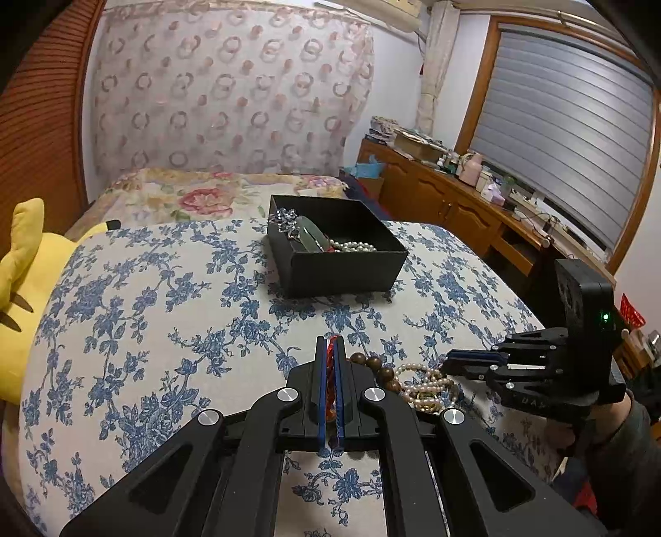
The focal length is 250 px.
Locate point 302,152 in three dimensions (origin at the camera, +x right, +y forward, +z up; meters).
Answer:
(-0.235, 1.960, 1.098)

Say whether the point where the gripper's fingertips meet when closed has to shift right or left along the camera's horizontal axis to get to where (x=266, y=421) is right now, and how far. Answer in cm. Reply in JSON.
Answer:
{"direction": "left", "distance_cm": 1.9}

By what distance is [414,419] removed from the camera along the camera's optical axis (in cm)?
6.6

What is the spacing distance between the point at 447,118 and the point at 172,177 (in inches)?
81.95

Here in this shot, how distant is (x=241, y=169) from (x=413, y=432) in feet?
7.142

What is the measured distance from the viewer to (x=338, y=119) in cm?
185.3

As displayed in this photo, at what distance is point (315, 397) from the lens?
0.080 metres

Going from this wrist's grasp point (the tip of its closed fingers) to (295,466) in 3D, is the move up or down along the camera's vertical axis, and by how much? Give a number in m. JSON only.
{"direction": "down", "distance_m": 0.085}

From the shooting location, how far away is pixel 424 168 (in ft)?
5.045

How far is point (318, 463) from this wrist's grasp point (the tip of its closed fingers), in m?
0.086

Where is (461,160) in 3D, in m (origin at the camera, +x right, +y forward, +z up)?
(0.966, 1.539, 0.885)

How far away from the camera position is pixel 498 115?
1300 millimetres

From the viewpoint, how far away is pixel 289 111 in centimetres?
168.1

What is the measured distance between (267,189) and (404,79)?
1.832m

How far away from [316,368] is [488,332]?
0.921 ft

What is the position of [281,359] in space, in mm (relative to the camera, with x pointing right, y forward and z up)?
(-39, 194, -63)

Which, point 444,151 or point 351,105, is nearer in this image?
point 444,151

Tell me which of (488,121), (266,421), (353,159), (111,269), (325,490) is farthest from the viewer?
(353,159)

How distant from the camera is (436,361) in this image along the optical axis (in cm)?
22.7

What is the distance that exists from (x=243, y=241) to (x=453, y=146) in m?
2.071

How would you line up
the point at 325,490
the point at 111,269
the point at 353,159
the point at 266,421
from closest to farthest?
the point at 266,421 → the point at 325,490 → the point at 111,269 → the point at 353,159

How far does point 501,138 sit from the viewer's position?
135.4 centimetres

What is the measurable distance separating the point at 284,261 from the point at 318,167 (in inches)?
83.16

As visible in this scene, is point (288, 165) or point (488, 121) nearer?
point (488, 121)

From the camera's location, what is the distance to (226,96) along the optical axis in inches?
55.42

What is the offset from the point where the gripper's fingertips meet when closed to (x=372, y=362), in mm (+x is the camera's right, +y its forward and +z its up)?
(35, 66, -31)

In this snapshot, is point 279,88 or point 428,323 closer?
point 428,323
